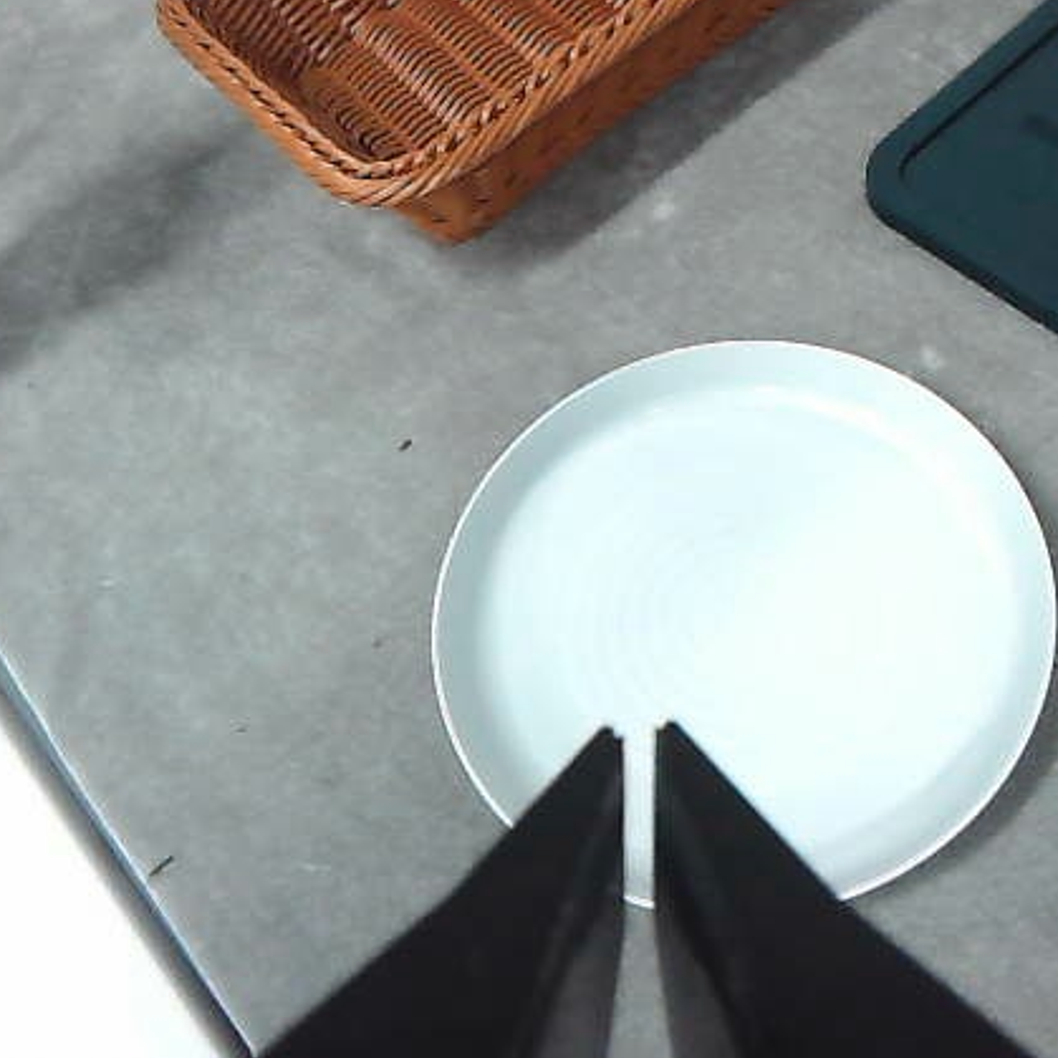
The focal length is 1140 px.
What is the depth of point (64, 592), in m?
0.411
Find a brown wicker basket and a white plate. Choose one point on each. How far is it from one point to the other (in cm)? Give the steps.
Brown wicker basket: pixel (425, 89), depth ≈ 49.5 cm
White plate: pixel (761, 544), depth ≈ 36.4 cm
Offset in the image plane ≈ 23.2 cm
Depth offset = 49.5 - 36.4 = 13.1 cm
Distance = sqrt(offset in the image plane^2 + depth offset^2) = sqrt(23.2^2 + 13.1^2) = 26.6 cm
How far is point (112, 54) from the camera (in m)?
0.563
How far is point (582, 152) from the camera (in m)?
0.470
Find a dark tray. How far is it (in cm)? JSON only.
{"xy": [1036, 175], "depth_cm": 41.6}
